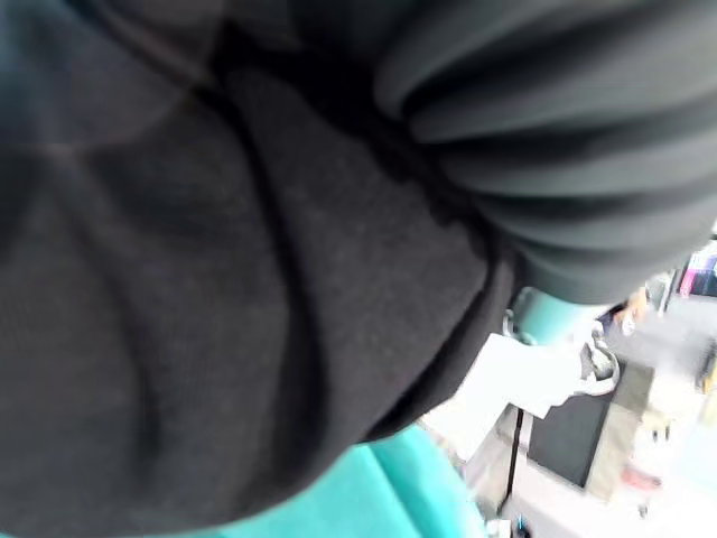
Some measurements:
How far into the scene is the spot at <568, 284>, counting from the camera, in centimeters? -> 8.9 cm
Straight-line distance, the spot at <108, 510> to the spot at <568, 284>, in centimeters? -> 12.0 cm
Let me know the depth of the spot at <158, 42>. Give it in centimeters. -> 6.6 cm
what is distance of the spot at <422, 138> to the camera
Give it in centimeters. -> 6.8 cm
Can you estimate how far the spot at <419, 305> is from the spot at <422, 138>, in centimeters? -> 3.4 cm
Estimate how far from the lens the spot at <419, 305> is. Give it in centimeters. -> 7.0 cm
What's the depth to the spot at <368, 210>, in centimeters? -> 6.8 cm
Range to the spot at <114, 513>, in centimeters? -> 7.3 cm
